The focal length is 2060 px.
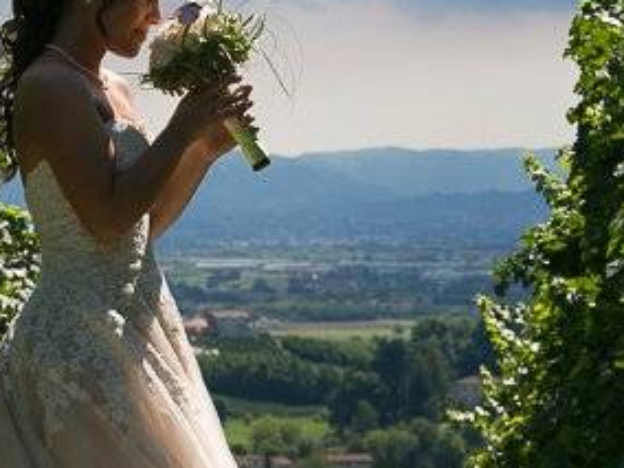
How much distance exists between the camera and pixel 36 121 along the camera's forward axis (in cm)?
678

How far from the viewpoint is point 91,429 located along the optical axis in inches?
265

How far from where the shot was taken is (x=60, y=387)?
266 inches

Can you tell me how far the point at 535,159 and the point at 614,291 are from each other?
13.0 metres

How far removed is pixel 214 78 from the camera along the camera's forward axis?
678cm

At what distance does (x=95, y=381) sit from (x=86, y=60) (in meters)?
1.07

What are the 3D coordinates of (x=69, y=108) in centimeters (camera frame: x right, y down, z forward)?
(-79, -41, 672)

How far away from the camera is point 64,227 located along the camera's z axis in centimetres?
685

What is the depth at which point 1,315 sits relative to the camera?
2210 centimetres

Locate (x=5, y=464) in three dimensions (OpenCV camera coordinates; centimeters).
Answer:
(-100, 75, 674)

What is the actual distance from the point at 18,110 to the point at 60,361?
84 centimetres

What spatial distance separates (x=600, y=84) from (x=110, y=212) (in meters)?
5.86

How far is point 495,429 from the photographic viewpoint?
1123 inches

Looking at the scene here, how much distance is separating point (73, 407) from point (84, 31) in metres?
1.25

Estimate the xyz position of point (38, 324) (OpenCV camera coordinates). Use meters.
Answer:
(-0.90, 0.30, 6.83)

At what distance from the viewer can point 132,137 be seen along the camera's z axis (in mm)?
6859

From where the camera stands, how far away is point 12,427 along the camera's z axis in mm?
6802
